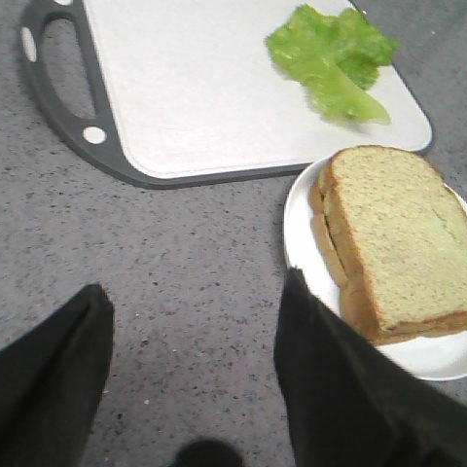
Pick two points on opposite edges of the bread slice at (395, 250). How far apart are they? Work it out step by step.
Real size ≈ 14.6 cm
Opposite edges: (340, 151), (442, 334)
Apparent size = √((442 - 340)² + (334 - 151)²) = 210 px
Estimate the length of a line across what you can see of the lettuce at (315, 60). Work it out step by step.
Real size ≈ 10.8 cm
Opposite edges: (271, 56), (378, 68)
Apparent size = √((378 - 271)² + (68 - 56)²) = 108 px
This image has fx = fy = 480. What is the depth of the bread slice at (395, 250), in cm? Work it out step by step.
Distance from the camera = focal length × real size / apparent size = 480 × 14.6 / 210 = 33.4 cm
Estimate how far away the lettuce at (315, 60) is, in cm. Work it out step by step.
Distance from the camera = focal length × real size / apparent size = 480 × 10.8 / 108 = 48.0 cm
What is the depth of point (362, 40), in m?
0.47
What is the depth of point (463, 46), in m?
0.58
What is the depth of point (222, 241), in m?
0.34
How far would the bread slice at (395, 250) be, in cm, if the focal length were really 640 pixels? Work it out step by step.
Distance from the camera = focal length × real size / apparent size = 640 × 14.6 / 210 = 44.5 cm
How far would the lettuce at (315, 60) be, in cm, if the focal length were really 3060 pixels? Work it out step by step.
Distance from the camera = focal length × real size / apparent size = 3060 × 10.8 / 108 = 306.0 cm
